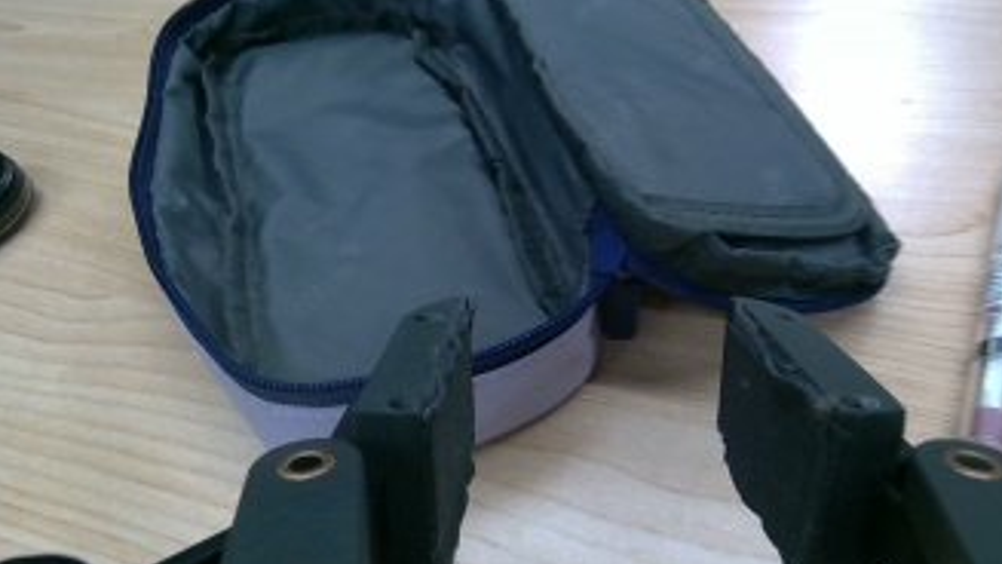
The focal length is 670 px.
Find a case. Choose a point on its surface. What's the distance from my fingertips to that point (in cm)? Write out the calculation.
Where the fingertips would meet: pixel (596, 348), depth ≈ 11.2 cm
Case: pixel (504, 133), depth ≈ 23.6 cm
Ahead = object depth - fingertip depth = 23.6 - 11.2 = 12.4 cm
Right of the fingertips ≈ -2.3 cm
Down from the fingertips ≈ -6.9 cm
Straight-line distance = √(ahead² + right² + down²) = √(12.4² + (-2.3)² + (-6.9)²) = 14.4 cm
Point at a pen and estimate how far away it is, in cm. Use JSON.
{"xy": [997, 424], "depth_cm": 16.0}
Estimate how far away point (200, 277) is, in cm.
18.9
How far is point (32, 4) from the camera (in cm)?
37.2
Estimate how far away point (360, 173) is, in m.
0.23
